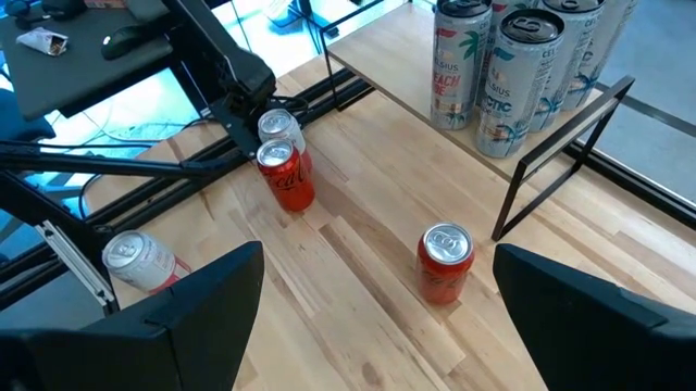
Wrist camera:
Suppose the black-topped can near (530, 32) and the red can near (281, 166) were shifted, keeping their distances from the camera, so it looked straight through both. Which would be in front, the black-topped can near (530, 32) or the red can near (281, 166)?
the black-topped can
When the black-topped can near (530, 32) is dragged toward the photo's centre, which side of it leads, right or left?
left
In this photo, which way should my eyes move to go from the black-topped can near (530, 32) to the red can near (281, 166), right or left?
left
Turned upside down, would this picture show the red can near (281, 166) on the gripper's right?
yes
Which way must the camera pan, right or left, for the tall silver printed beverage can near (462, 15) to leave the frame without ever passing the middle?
left
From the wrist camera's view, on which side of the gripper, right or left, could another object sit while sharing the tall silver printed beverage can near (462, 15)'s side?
right
